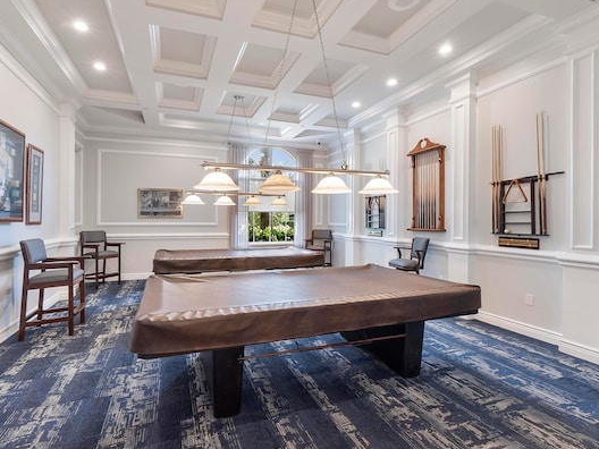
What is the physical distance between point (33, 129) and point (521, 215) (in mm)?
5865

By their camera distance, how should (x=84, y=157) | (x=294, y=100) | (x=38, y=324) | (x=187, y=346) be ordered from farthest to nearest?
(x=84, y=157)
(x=294, y=100)
(x=38, y=324)
(x=187, y=346)

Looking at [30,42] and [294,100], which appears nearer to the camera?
[30,42]

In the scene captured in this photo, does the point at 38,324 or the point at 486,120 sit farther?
the point at 486,120

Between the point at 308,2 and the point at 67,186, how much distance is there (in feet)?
14.2

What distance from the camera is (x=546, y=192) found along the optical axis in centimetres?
347

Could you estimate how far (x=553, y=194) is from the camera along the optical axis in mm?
3417

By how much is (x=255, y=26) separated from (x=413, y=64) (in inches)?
82.7

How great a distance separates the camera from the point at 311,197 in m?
7.95

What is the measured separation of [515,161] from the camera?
3777 mm

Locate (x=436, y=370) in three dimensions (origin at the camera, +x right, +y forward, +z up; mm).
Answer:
(1141, 2790, -1220)

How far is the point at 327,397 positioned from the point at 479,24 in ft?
12.3

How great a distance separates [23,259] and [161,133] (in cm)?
394

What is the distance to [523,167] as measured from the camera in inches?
145

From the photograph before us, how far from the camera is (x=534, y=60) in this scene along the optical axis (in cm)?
355

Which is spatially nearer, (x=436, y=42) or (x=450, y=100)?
(x=436, y=42)

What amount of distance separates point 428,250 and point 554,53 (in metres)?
2.75

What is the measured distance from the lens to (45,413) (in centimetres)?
207

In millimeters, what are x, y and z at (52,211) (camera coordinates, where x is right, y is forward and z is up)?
(-3551, 4596, 189)

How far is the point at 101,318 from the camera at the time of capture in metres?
4.03

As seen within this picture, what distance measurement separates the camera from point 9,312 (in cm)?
338

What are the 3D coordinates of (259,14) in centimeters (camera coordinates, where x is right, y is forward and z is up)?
(-40, 314, 204)

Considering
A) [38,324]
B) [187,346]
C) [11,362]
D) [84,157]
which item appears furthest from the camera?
[84,157]
